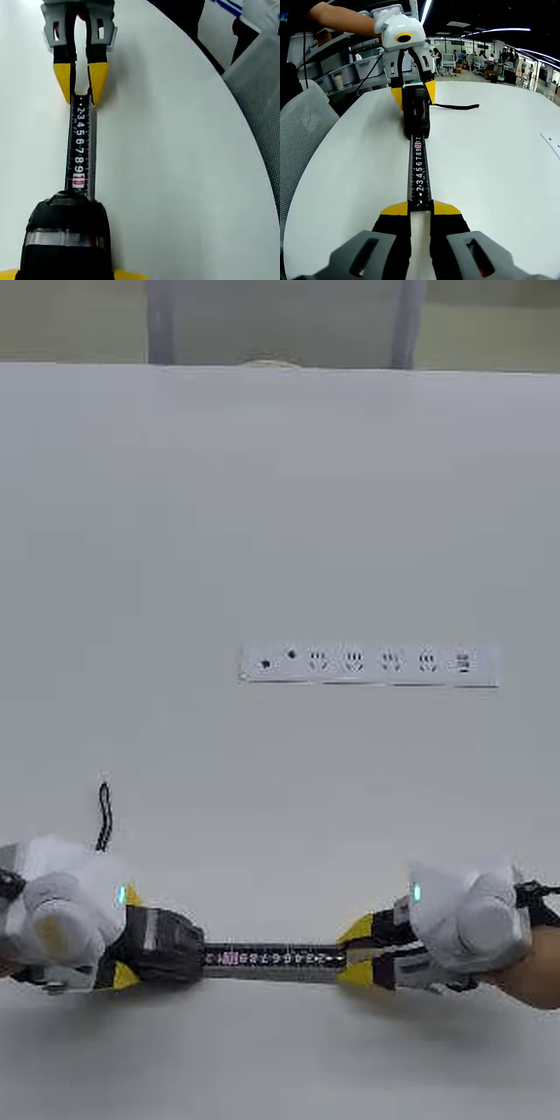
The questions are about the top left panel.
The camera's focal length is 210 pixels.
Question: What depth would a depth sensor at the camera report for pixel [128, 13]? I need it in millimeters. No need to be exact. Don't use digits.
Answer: Five hundred thirteen millimetres.

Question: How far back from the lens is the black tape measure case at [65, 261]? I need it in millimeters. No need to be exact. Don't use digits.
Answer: Sixty-seven millimetres.

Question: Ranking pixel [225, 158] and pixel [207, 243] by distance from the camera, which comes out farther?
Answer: Pixel [225, 158].

